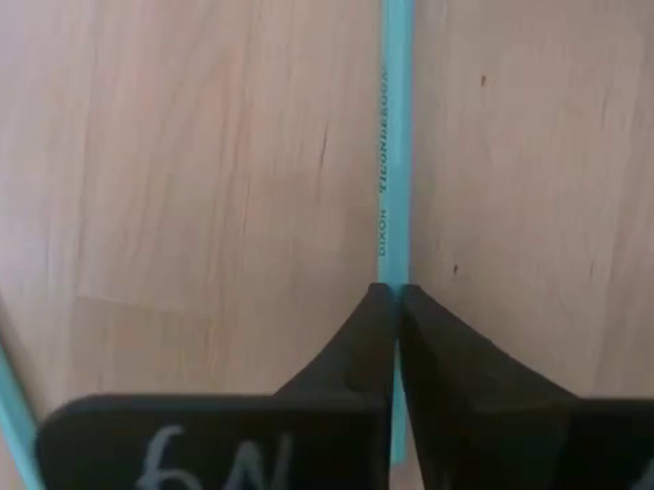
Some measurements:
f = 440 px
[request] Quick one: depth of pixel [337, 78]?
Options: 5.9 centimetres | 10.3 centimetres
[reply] 10.3 centimetres
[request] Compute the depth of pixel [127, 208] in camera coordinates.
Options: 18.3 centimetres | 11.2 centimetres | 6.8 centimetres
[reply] 11.2 centimetres
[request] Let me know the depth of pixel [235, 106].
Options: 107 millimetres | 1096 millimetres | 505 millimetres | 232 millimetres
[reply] 107 millimetres
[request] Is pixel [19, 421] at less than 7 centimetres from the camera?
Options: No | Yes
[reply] No
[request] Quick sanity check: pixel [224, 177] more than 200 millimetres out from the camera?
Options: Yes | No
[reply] No
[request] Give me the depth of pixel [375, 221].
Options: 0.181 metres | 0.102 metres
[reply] 0.102 metres
